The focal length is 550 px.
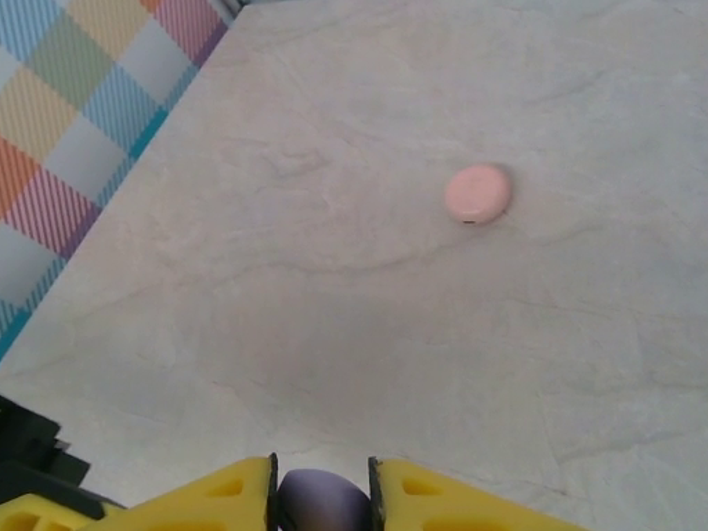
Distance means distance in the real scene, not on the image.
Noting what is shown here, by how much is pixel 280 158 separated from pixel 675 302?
386mm

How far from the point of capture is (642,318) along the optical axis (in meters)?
0.336

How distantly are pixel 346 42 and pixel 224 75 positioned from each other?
189mm

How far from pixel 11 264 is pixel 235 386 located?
16.85 inches

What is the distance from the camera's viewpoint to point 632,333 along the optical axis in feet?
1.095

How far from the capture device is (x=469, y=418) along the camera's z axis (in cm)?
35.1

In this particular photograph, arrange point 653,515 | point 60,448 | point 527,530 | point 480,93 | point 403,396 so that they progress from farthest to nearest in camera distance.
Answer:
1. point 480,93
2. point 403,396
3. point 653,515
4. point 60,448
5. point 527,530

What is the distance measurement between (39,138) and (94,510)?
64.8 centimetres

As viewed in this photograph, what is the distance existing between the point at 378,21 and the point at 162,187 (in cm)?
31.8

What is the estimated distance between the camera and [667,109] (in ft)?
1.310

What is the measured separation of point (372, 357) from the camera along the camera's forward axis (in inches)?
15.95

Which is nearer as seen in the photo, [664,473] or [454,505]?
[454,505]

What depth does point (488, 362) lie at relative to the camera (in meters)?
0.364

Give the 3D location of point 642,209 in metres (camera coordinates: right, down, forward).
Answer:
(0.189, -0.036, 0.370)

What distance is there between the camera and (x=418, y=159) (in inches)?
19.04

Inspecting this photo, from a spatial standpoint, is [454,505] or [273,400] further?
[273,400]

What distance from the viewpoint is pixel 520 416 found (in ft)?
1.108

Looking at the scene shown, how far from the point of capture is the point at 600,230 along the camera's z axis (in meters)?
0.376

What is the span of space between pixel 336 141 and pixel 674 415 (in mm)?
370

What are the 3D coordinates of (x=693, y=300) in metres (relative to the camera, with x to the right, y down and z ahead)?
(0.197, 0.021, 0.329)

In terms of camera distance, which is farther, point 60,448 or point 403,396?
point 403,396

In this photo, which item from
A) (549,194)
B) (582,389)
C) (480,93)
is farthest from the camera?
(480,93)

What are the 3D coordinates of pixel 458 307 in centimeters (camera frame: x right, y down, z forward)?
(7.4, 3.0, 39.4)
